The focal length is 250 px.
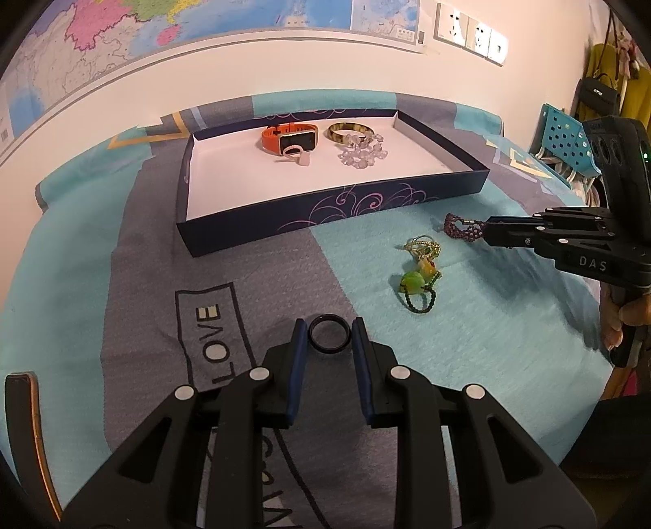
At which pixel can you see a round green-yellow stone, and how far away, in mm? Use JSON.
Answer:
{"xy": [413, 285], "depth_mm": 145}

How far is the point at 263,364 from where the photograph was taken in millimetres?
87

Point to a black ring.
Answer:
(328, 332)

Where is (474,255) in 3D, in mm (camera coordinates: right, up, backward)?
(118, 5, -175)

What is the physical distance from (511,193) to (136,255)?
40.9 centimetres

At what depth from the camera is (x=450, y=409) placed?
0.063 m

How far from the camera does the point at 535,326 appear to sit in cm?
13.4

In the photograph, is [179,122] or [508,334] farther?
[179,122]

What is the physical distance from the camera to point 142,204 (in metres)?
0.194

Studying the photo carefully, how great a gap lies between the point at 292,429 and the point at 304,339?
0.149 ft

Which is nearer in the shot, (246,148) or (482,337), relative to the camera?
(482,337)

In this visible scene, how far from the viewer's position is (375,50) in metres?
0.307

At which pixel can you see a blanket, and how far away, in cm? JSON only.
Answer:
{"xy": [468, 350], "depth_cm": 12.6}

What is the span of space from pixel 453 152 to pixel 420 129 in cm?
6.7

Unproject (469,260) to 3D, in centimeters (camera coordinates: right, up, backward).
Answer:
(11.0, 0.1, -17.2)

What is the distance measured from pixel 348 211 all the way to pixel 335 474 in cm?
17.0

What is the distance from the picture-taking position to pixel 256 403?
67 mm

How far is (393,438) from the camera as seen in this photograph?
0.095m

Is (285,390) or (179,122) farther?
(179,122)

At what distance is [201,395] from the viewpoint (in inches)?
2.65
